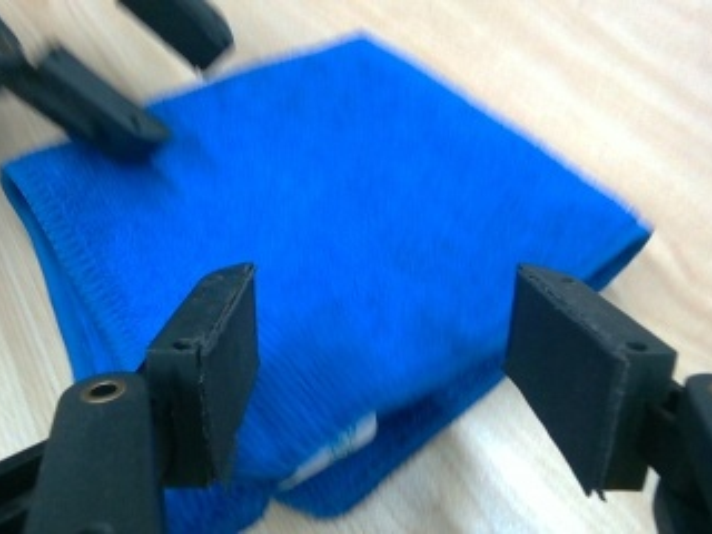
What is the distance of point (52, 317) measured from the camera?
158 millimetres

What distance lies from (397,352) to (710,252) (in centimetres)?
13.0

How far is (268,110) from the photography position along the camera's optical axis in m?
0.178

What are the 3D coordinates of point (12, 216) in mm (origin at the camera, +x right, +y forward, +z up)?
(-132, 181, 19)

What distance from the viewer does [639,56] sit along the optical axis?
23.8 cm

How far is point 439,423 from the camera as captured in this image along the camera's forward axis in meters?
0.137

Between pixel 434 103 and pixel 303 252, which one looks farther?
pixel 434 103

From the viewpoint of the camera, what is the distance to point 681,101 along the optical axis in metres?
0.221

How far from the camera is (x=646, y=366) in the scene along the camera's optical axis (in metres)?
0.067

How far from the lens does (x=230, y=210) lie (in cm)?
15.5

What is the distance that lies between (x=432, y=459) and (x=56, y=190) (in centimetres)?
14.7

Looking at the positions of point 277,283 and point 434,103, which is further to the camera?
point 434,103

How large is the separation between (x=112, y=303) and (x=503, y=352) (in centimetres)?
10.0

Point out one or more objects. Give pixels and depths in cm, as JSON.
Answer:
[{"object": "small white tag", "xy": [343, 443], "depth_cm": 10.1}]

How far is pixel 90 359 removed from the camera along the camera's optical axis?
128mm

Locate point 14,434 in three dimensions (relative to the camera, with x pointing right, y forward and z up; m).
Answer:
(-0.101, 0.138, -0.049)

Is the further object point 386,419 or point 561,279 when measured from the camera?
point 386,419

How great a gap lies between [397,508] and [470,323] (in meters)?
0.056
